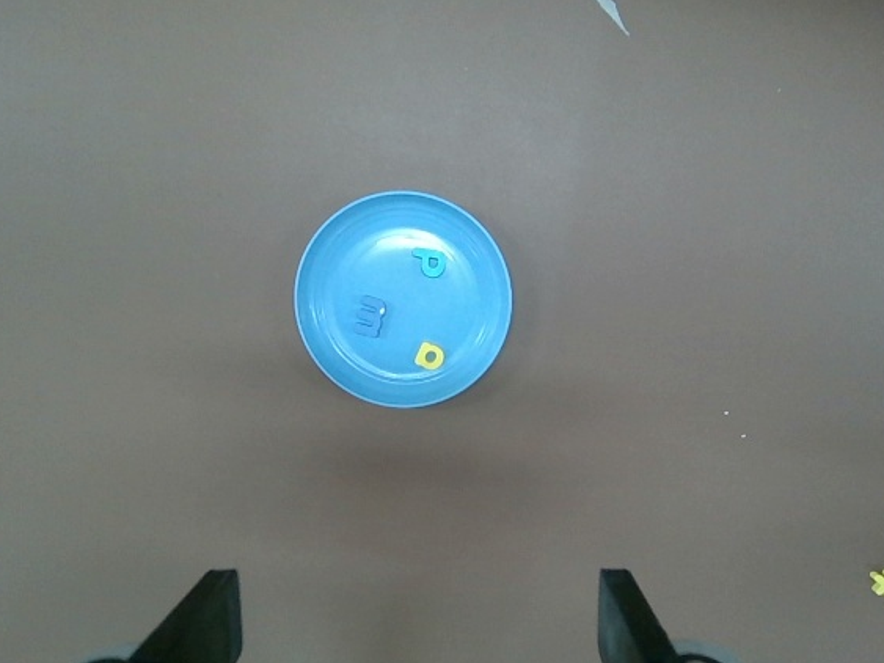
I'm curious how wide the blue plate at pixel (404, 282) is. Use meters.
0.196 m

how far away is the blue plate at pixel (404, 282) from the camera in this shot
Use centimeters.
56.8 cm

